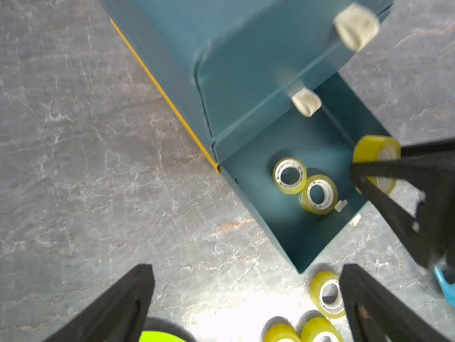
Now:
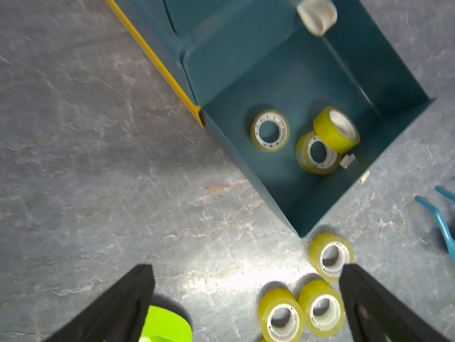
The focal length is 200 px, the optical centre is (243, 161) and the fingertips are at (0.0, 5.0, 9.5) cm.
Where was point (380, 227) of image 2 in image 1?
[376, 267]
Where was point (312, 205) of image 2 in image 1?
[309, 243]
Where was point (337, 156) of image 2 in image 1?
[333, 199]
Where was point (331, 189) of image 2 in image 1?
[326, 229]
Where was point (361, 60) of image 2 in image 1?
[350, 120]
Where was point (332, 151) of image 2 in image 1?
[329, 194]
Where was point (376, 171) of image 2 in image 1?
[370, 214]
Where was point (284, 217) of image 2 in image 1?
[285, 254]
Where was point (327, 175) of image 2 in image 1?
[324, 216]
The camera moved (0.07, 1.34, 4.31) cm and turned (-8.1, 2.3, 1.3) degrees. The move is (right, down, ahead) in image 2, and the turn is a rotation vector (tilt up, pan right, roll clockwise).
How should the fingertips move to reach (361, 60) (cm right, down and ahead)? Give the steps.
In image 1: (350, 120)
Lens distortion: small, but non-square pixels can throw off triangulation
Depth ≈ 22.8 cm
Right of the camera ≈ 13.5 cm
Down from the camera ≈ -10.8 cm
Offset = (right, down, depth) - fingertips = (13.5, -10.8, 22.8) - (0.0, 5.0, 9.5) = (13.5, -15.8, 13.3) cm
Between the fingers? no
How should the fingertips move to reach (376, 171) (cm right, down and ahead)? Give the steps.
In image 1: (370, 214)
Lens distortion: small
Corrected for the turn = (370, 214) rotated by (8.1, -2.3, -1.3) degrees = (357, 181)
Parallax in x = 357 - 376 = -19 px
Pixels from centre = 357 - 243 = 114 px
Depth = (focal length · move right - pixels from centre · move ahead) / parallax = (200 · 0.07 - 114 · 4.31) / (-19) = (14 - 491.34) / (-19) = -477.34 / (-19) = 25.1 cm
Right of the camera = (x - centre x) · depth / focal length = (376 - 243) · 25.1 / 200 = 16.7 cm
Down from the camera = (y - centre y) · depth / focal length = (171 - 161) · 25.1 / 200 = 1.3 cm
Offset = (right, down, depth) - fingertips = (16.7, 1.3, 25.1) - (0.0, 5.0, 9.5) = (16.7, -3.7, 15.6) cm
Between the fingers? no
